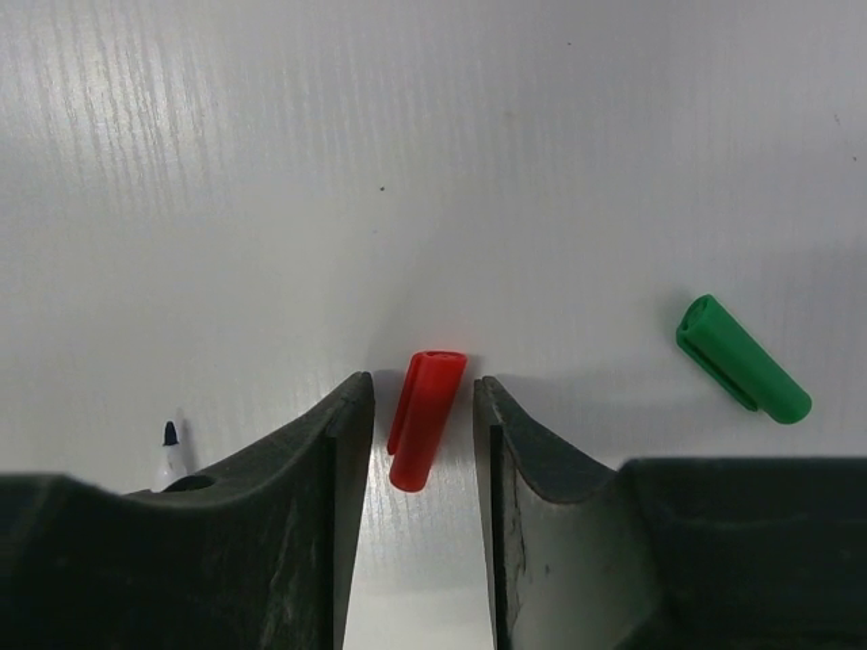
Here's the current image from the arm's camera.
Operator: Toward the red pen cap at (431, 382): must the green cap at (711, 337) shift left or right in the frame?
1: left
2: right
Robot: 1
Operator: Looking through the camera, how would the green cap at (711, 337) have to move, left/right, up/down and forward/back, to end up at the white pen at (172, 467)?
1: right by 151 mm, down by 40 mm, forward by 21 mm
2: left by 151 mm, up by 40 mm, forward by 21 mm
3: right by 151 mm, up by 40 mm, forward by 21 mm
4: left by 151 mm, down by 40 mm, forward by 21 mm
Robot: 4
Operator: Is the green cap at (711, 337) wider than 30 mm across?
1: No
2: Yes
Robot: 1
